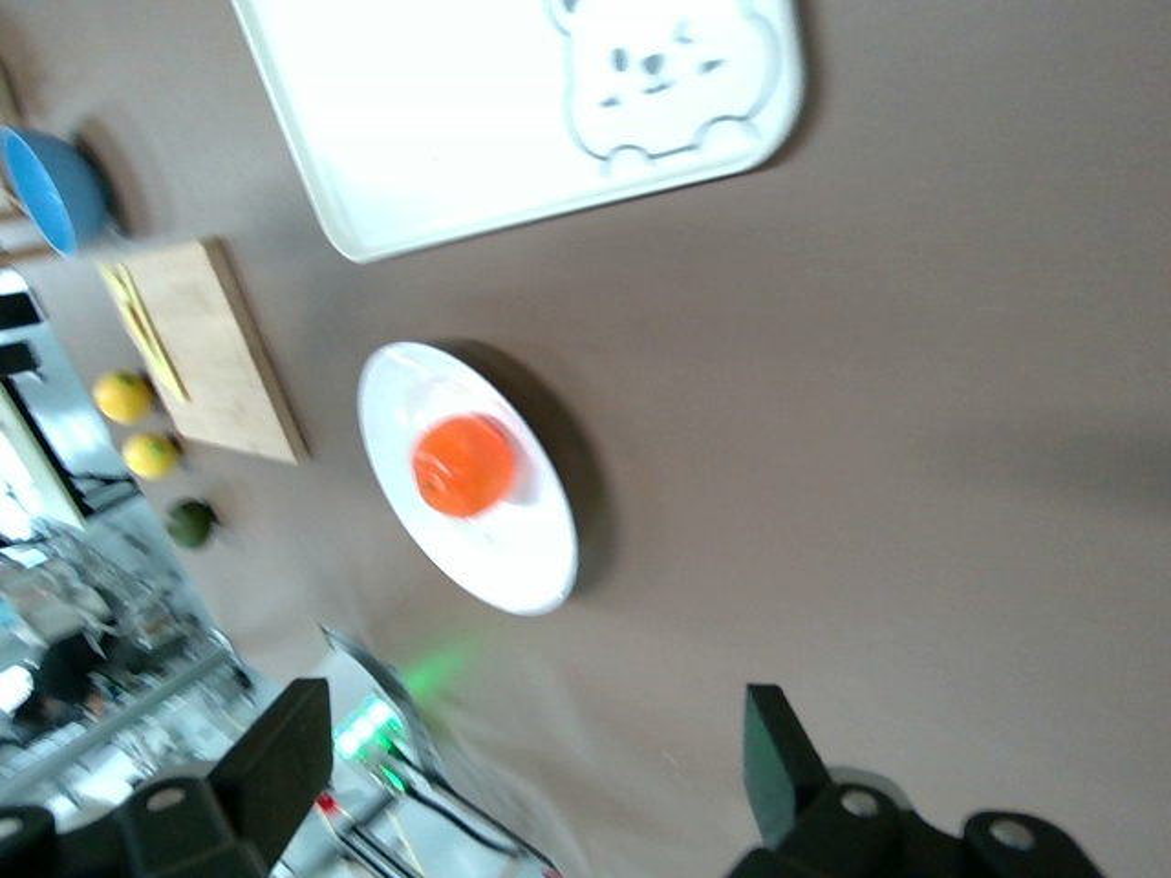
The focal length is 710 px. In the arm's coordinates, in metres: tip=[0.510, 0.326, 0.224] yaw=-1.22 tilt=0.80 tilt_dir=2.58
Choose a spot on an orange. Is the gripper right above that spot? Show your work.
Orange: pixel (465, 461)
Where the gripper would land: (883, 357)
Error right in the picture ≈ -0.232 m
Error up in the picture ≈ -0.124 m
Picture right, in the arm's axes = (cos(yaw), sin(yaw)) = (cos(-1.22), sin(-1.22)) = (0.344, -0.939)
Picture up, in the arm's axes = (-sin(yaw), cos(yaw)) = (0.939, 0.344)
Move = error right · picture right + error up · picture up = -0.232 · (0.344, -0.939) + (-0.124) · (0.939, 0.344) = (-0.196, 0.175) m
Goal = tip + move = (0.510, 0.326) + (-0.196, 0.175) = (0.314, 0.501) m
Length of the move = √((-0.196)² + 0.175²) = 0.263 m
Lined up (within 0.02 m)? 0.263 ≥ 0.02, so no
